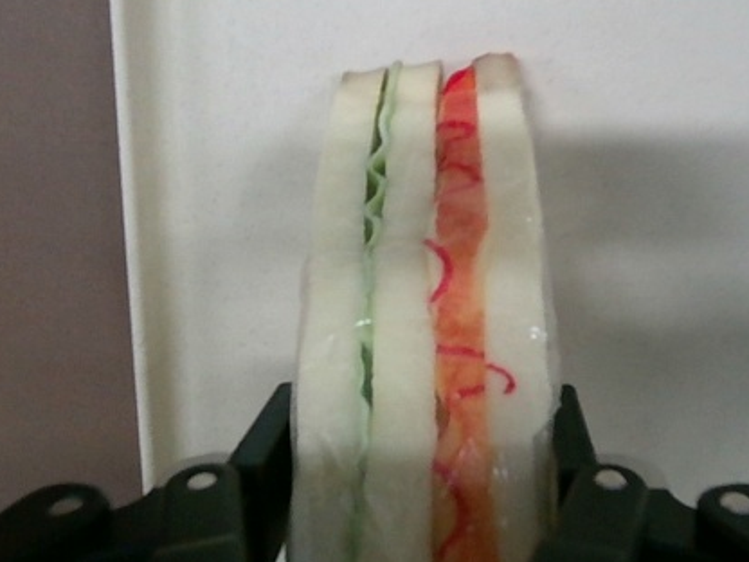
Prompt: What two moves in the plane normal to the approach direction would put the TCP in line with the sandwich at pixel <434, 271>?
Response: right 3 mm, then up 41 mm

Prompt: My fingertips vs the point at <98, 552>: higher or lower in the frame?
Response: higher

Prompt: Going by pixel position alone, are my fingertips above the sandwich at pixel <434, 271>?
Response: no

